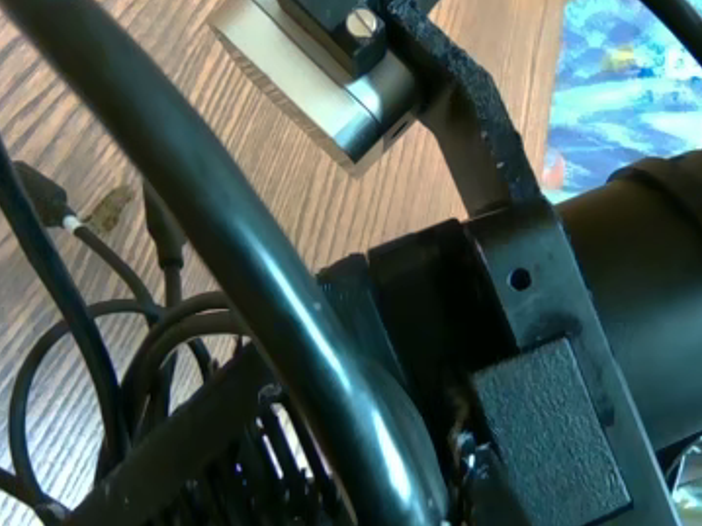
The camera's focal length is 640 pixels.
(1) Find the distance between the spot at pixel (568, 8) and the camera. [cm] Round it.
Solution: 83
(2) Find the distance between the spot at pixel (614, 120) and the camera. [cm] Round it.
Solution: 96
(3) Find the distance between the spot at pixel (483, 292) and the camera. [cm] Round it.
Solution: 9
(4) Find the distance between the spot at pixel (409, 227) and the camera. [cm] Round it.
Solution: 43
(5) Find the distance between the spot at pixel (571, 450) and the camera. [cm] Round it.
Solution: 9
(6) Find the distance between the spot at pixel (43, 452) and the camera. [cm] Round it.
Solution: 25
